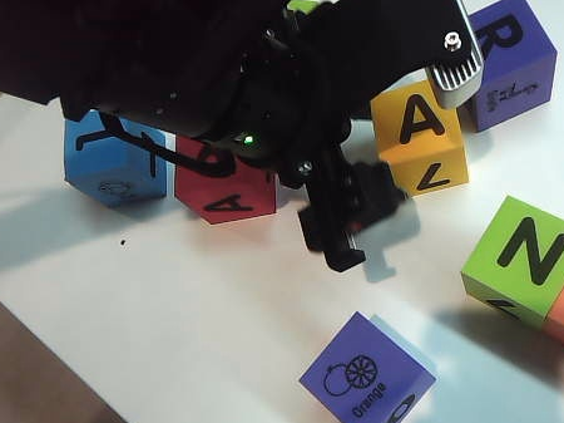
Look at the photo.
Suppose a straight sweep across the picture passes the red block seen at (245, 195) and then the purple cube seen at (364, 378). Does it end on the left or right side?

right

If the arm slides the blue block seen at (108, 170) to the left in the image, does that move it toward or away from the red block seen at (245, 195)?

away from

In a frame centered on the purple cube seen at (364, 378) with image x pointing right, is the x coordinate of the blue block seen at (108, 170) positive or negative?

negative

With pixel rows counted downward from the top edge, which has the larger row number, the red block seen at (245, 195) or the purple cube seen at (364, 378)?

the purple cube

